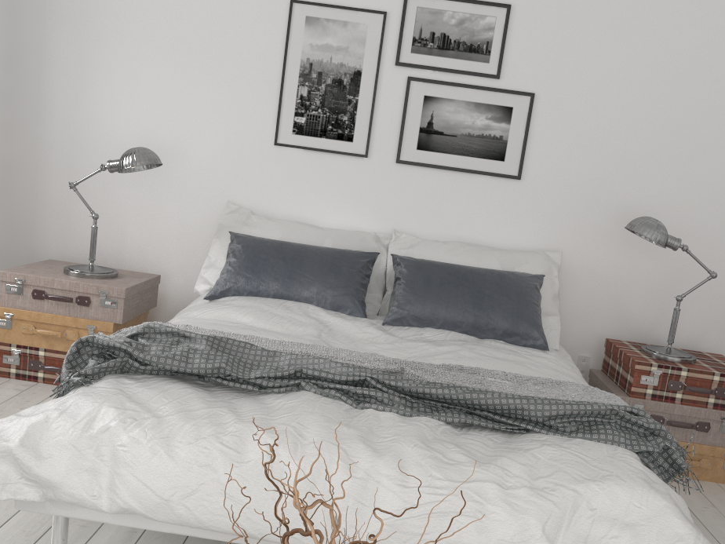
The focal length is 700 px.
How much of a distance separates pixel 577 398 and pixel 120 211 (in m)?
2.87

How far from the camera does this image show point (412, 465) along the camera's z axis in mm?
1915

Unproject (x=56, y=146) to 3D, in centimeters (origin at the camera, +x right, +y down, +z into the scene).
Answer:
(-180, -74, 412)

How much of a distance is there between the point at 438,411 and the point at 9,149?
3211 millimetres

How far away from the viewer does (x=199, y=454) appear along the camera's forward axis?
74.1 inches

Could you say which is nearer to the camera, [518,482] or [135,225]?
[518,482]

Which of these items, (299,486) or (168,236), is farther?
(168,236)

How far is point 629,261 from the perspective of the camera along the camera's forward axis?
4017 mm

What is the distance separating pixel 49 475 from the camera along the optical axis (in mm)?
1842

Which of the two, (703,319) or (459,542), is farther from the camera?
(703,319)

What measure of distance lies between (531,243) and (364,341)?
138cm

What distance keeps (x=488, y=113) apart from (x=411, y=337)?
4.73ft

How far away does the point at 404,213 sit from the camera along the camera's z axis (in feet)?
13.3

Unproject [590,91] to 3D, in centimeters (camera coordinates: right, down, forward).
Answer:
(128, -101, 391)

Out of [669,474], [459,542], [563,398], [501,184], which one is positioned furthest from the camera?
[501,184]

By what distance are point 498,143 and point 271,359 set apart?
2.12 metres

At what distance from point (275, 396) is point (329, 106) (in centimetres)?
220

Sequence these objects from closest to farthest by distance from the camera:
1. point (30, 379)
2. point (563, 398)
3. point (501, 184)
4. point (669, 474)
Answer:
point (669, 474), point (563, 398), point (30, 379), point (501, 184)

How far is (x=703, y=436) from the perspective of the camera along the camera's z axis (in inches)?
134

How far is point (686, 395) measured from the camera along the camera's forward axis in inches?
133

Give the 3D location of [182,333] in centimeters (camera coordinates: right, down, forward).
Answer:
(-64, 22, 248)

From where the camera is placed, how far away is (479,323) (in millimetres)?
3406

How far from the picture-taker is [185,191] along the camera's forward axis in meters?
4.11
